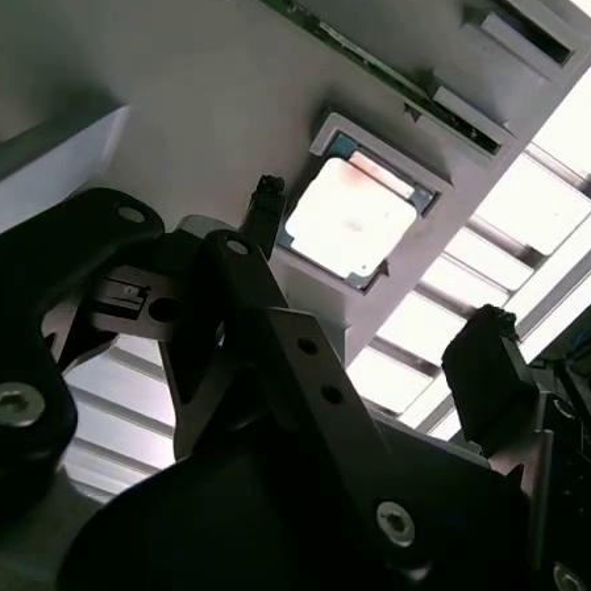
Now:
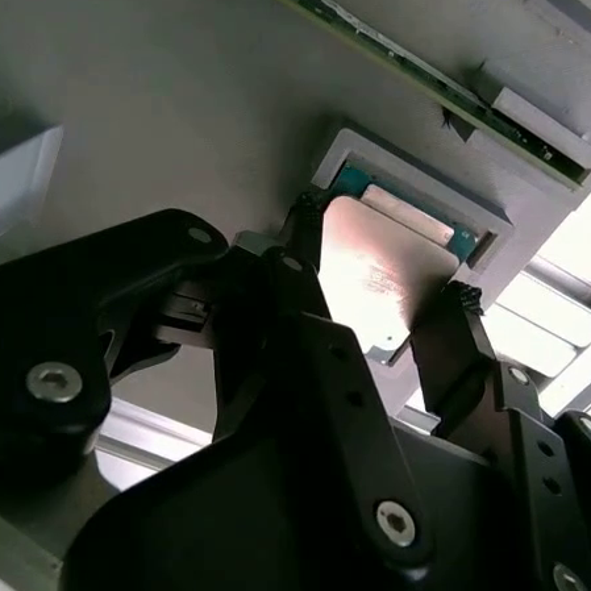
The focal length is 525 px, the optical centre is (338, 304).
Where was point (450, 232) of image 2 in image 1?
[411, 190]
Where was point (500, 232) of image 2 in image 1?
[444, 192]
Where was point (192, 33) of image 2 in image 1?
[228, 41]
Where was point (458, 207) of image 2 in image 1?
[415, 172]
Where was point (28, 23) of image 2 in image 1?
[112, 29]
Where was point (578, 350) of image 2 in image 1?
[510, 294]
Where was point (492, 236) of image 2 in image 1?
[439, 194]
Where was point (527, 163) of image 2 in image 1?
[456, 140]
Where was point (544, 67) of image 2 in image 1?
[475, 74]
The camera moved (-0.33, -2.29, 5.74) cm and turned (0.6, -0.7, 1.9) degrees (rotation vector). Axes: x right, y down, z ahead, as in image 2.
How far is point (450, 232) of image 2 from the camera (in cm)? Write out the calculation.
Match in image 1: (411, 190)
Lens distortion: small
Corrected for the turn = (411, 190) rotated by (-0.6, 0.7, -1.9) degrees = (414, 193)
Shift in y = 193 - 232 = -39 px
Pixels from centre = 193 - 304 = -111 px
Depth = (focal length * move down - pixels from centre * move ahead) / shift = (525 * (-2.29) - (-111) * 5.74) / (-39) = (-1202.25 - (-637.14)) / (-39) = -565.11 / (-39) = 14.5 cm
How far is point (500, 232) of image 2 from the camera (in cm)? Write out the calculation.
Match in image 1: (444, 192)
Lens distortion: small
Corrected for the turn = (444, 192) rotated by (-0.6, 0.7, -1.9) degrees = (447, 194)
Shift in x = 447 - 500 = -53 px
Pixels from centre = 447 - 338 = 109 px
Depth = (focal length * move right - pixels from centre * move ahead) / shift = (525 * (-0.33) - 109 * 5.74) / (-53) = (-173.25 - 625.66) / (-53) = -798.91 / (-53) = 15.1 cm
